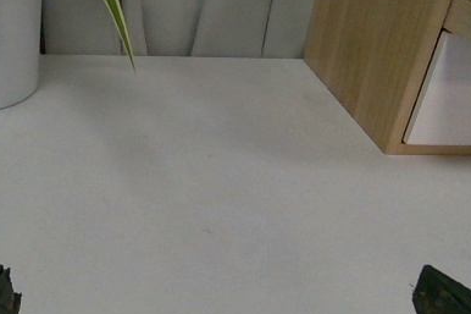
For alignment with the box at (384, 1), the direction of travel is right.
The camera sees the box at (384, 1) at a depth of 44 centimetres.
